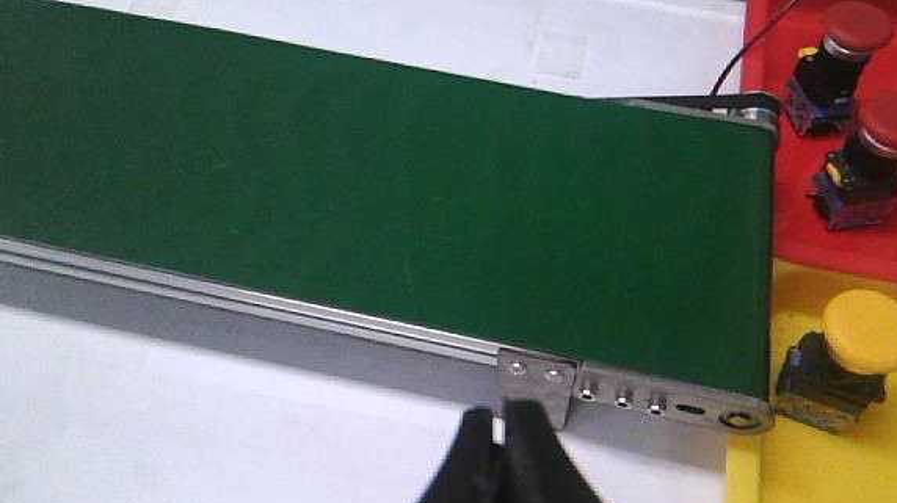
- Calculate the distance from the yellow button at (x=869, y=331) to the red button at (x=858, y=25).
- distance from the yellow button at (x=869, y=331) to the red button at (x=858, y=25) is roughly 7.6 in
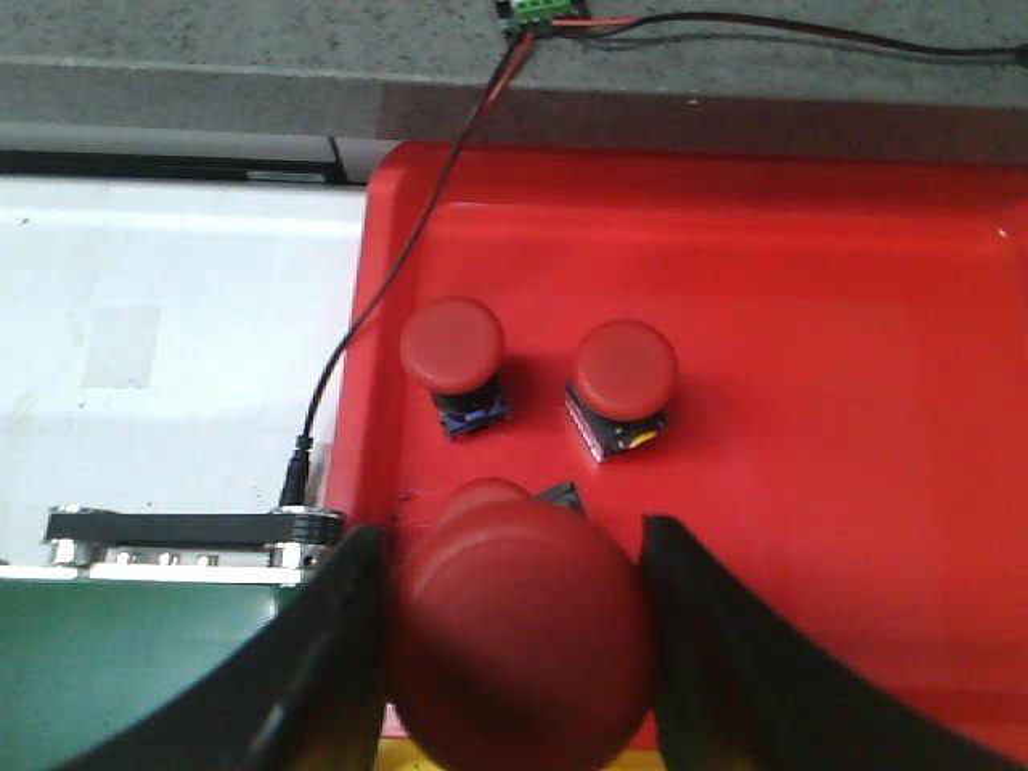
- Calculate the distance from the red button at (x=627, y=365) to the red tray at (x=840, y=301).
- distance from the red button at (x=627, y=365) to the red tray at (x=840, y=301) is roughly 5.8 in
